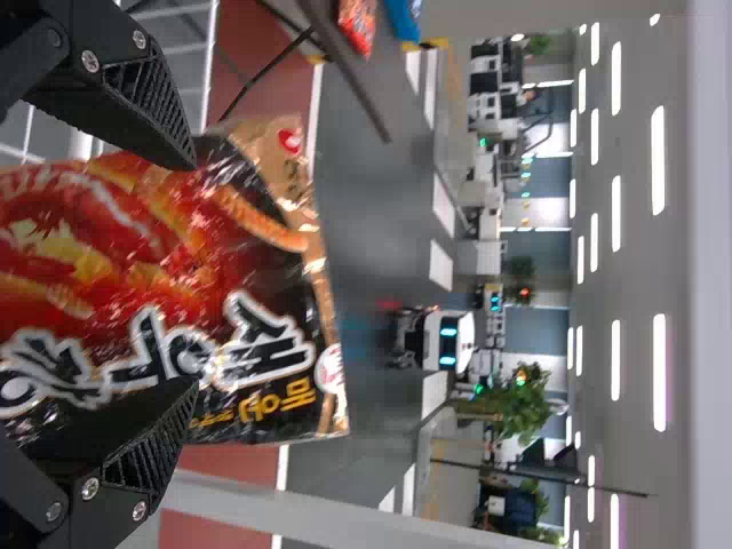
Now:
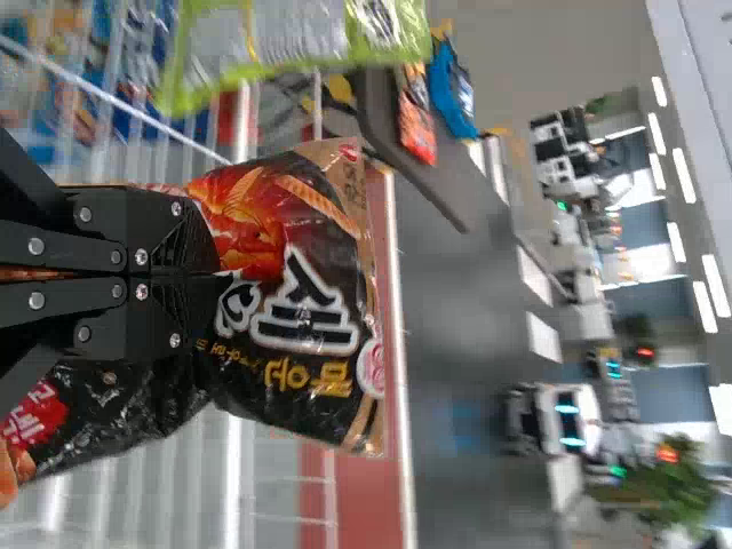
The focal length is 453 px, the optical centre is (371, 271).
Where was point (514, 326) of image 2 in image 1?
[416, 250]
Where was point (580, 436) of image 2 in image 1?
[455, 357]
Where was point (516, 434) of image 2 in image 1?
[400, 349]
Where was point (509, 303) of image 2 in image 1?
[416, 228]
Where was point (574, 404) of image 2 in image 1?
[456, 329]
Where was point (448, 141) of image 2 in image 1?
[389, 40]
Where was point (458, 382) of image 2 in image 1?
[354, 295]
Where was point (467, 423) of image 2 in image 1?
[356, 335]
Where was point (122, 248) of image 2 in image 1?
moved
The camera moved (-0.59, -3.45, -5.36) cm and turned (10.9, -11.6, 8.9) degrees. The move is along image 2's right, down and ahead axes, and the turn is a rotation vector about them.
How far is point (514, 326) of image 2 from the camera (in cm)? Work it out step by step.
In image 1: (416, 250)
Lens distortion: small
With the camera's turn undone = (416, 250) rotated by (-10.9, 11.6, -8.9) degrees = (515, 323)
Disparity in y = 323 - 326 = -3 px, too small to triangulate
Estimated depth ~ 480.2 cm
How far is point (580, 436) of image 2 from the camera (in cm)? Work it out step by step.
In image 1: (455, 357)
Lens distortion: small
With the camera's turn undone = (455, 357) rotated by (-10.9, 11.6, -8.9) degrees = (584, 436)
Disparity in x = 584 - 580 = 4 px, too small to triangulate
Estimated depth ~ 355.7 cm
